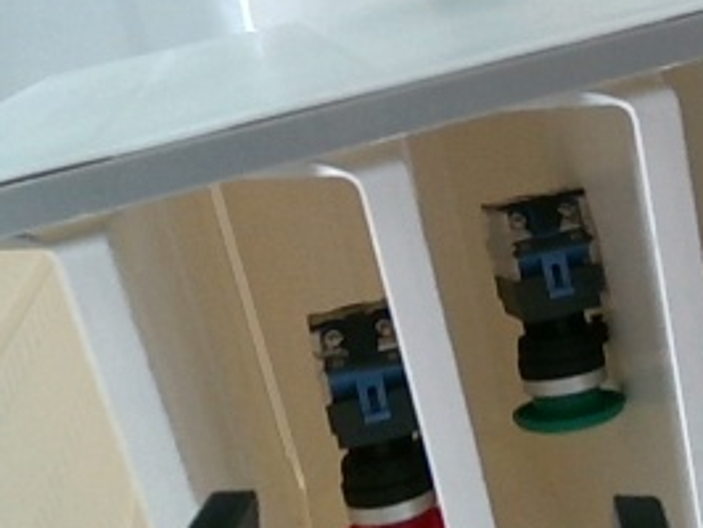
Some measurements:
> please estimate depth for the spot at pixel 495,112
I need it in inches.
around 8.9 inches
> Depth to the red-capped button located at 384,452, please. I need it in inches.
around 12.7 inches
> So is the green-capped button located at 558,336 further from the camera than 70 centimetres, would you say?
no
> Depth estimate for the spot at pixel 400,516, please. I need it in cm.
around 32.1 centimetres
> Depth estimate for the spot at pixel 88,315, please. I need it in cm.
around 23.4 centimetres
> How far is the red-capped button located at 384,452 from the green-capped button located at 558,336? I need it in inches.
around 2.7 inches
